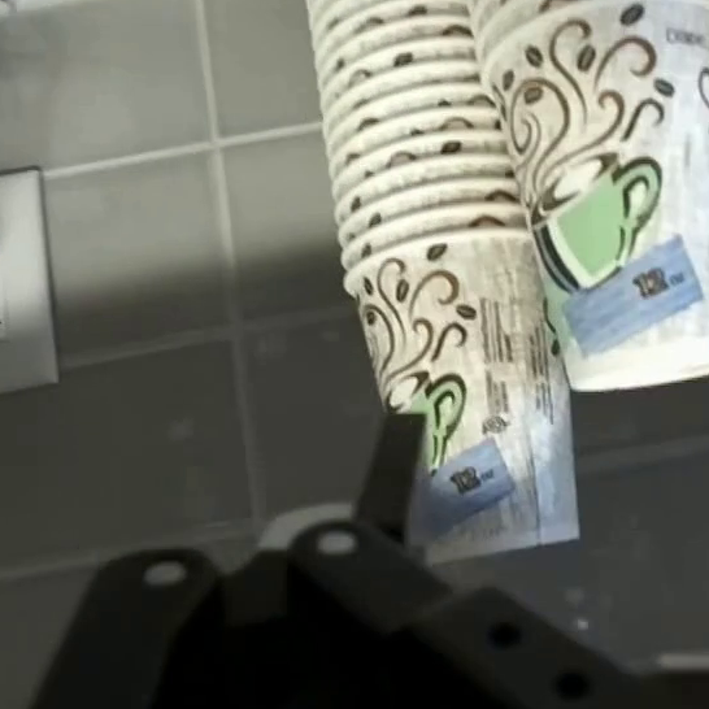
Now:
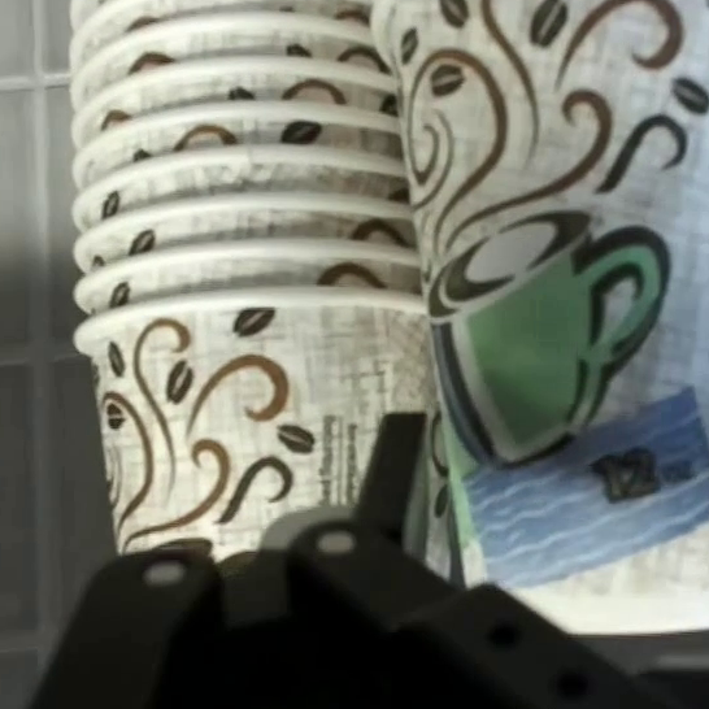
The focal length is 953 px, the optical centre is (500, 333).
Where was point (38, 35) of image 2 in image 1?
[212, 115]
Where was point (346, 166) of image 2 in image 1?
[477, 162]
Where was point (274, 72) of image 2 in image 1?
[433, 117]
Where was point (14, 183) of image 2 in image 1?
[205, 216]
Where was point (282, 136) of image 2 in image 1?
[441, 151]
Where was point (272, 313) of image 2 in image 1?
[445, 246]
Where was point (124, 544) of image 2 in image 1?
[383, 374]
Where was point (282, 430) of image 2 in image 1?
[458, 308]
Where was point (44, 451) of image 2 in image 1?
[246, 396]
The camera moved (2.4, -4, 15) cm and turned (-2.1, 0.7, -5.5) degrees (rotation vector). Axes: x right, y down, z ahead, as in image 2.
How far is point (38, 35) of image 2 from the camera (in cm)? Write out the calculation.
In image 1: (212, 115)
Lens distortion: small
With the camera's turn undone = (212, 115) rotated by (2.1, -0.7, 5.5) degrees = (221, 49)
Shift in x = 221 - 38 = 183 px
Pixels from centre = 221 - 500 = -279 px
Depth = (focal length * move right - pixels from centre * move ahead) / shift = (953 * 2.4 - (-279) * 15) / 183 = (2287.2 - (-4185)) / 183 = 6472.2 / 183 = 35.4 cm
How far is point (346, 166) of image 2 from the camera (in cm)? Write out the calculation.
In image 1: (477, 162)
Lens distortion: small
With the camera's turn undone = (477, 162) rotated by (2.1, -0.7, 5.5) degrees = (483, 124)
Shift in x = 483 - 346 = 137 px
Pixels from centre = 483 - 500 = -17 px
Depth = (focal length * move right - pixels from centre * move ahead) / shift = (953 * 2.4 - (-17) * 15) / 137 = (2287.2 - (-255)) / 137 = 2542.2 / 137 = 18.6 cm
